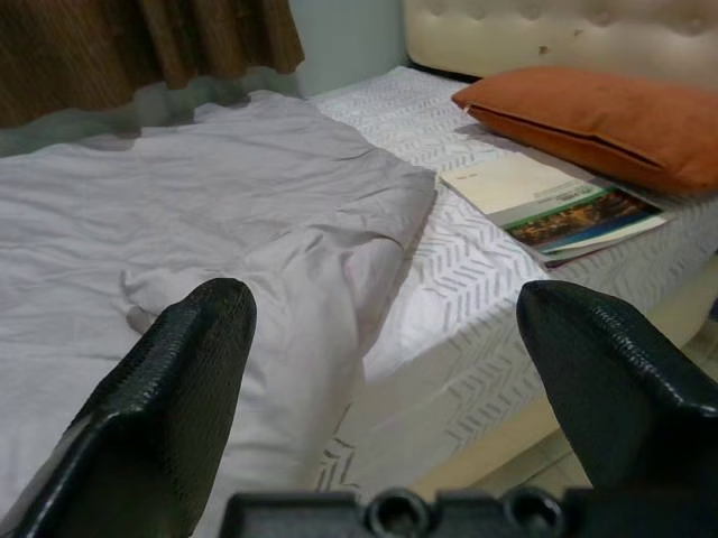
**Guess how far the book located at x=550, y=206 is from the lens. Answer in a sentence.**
The camera is 63.6 centimetres from the book located at x=550, y=206.

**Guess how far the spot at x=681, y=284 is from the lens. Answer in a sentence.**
The camera is 69.7 centimetres from the spot at x=681, y=284.

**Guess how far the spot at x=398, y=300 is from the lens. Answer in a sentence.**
The camera is 51.2 centimetres from the spot at x=398, y=300.

